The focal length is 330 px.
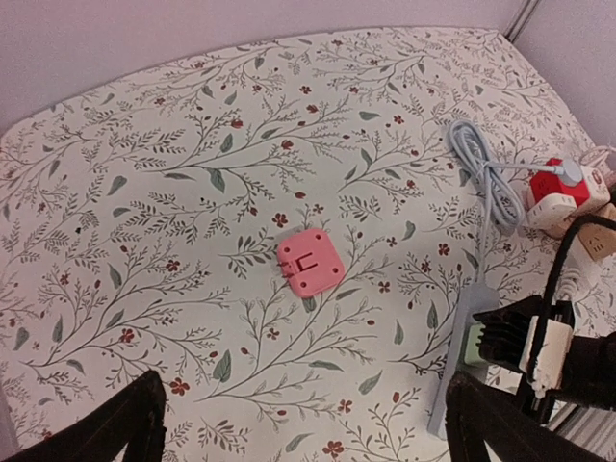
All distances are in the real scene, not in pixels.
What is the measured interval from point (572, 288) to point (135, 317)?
0.55 metres

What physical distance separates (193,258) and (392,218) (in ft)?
0.76

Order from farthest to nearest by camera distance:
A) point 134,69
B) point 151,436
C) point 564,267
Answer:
1. point 134,69
2. point 564,267
3. point 151,436

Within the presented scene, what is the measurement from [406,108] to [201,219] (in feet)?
1.11

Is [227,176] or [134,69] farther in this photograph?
[134,69]

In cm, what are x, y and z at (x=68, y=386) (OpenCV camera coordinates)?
(-25.3, 17.1, 26.0)

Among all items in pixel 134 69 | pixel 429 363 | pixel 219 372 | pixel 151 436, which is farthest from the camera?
pixel 134 69

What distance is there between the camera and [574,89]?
56.7cm

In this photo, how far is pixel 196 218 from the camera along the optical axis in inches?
13.95

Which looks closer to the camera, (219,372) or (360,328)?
(219,372)

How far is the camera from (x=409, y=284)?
0.35 metres

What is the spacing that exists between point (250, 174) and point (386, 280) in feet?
0.65

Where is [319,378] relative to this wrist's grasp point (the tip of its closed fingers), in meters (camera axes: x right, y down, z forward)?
(0.014, 0.097, 0.208)

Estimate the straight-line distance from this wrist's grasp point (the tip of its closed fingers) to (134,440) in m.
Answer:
0.06

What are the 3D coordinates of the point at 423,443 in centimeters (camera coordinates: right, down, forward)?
(12.4, 22.8, 27.9)

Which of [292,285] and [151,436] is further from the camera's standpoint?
[292,285]

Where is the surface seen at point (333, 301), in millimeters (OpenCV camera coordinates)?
(30, 78, 334)

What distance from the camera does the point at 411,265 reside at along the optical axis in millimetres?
359

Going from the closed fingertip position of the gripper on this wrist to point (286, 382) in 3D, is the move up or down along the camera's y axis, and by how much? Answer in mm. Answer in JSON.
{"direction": "down", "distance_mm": 99}

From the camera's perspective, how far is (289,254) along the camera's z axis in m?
0.33

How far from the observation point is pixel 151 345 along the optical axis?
11.58 inches

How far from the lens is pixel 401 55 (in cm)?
52.0

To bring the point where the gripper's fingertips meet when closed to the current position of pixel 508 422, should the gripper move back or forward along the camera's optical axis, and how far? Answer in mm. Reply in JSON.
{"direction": "back", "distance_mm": 32}

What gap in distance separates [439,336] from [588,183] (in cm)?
30.7

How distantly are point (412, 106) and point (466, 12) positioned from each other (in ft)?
1.23

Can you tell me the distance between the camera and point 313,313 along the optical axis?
1.073 feet

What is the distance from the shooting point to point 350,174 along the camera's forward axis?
399 millimetres
